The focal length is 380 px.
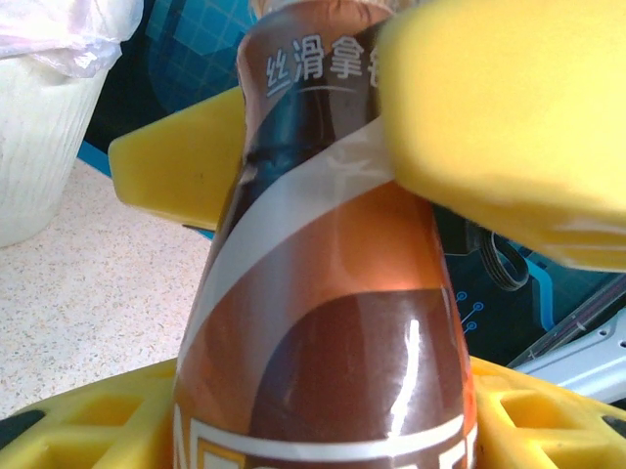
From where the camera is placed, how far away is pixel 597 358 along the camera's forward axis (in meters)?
0.336

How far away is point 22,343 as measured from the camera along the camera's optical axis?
35.3 cm

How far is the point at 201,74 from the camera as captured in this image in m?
0.590

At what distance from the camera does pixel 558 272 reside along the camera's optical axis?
615mm

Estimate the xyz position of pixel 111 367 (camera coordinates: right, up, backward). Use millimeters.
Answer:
(-202, -135, -380)

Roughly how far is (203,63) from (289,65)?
595 mm

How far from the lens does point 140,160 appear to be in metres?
0.094

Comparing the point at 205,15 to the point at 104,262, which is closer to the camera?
the point at 104,262

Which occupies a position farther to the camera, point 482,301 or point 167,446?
point 482,301

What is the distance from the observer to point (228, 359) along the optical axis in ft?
0.171

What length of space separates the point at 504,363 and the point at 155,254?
0.636 meters

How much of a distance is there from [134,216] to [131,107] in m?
0.196

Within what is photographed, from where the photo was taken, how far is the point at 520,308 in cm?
65.1

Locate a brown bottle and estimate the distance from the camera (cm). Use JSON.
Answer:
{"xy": [323, 293], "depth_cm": 5.1}

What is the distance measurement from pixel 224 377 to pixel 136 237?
0.546m

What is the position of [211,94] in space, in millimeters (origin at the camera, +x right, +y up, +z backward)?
(-160, 221, -599)

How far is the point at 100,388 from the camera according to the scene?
0.071 meters

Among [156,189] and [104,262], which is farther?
[104,262]
